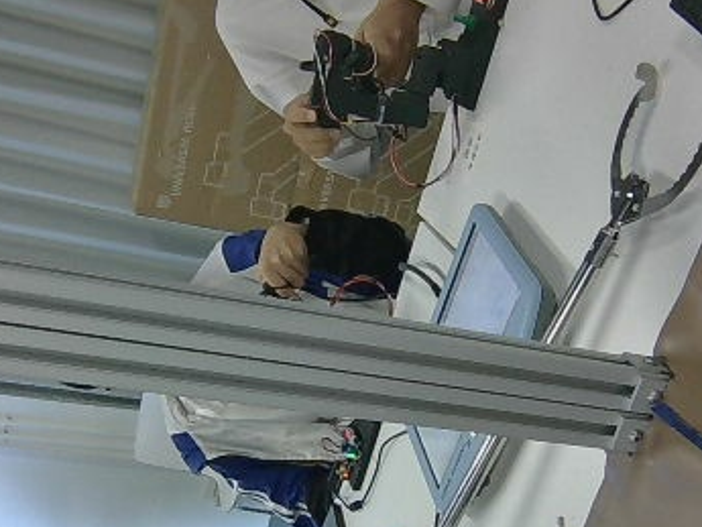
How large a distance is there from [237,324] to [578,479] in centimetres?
42.8

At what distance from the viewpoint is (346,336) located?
0.56 m

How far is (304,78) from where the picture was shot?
1.59 meters

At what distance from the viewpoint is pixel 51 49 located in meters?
3.20

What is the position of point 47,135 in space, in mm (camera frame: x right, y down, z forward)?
(-1030, -433, 3270)

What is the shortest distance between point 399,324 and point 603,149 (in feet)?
1.36

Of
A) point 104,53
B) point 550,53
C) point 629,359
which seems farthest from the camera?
point 104,53

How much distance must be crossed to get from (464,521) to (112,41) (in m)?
2.60

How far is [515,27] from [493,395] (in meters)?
0.65

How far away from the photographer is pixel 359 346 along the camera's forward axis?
0.56m

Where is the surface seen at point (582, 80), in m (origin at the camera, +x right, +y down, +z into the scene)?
(0.231, -0.181, 0.965)

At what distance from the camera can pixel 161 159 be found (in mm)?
2931

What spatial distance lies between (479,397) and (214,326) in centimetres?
17.5

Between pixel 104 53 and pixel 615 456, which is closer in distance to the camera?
pixel 615 456

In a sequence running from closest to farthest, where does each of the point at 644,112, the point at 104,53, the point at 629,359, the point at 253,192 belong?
the point at 629,359, the point at 644,112, the point at 253,192, the point at 104,53

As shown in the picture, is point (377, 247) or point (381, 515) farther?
point (377, 247)

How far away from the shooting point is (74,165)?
10.884 feet

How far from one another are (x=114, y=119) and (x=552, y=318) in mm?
2654

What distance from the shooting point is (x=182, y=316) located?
530 millimetres

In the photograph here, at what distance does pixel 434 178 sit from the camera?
1.29 meters

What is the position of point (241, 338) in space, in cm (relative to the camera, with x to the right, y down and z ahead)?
(-6.3, 4.3, 54.2)

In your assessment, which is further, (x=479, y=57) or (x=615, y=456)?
(x=479, y=57)

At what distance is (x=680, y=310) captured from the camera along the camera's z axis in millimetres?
633
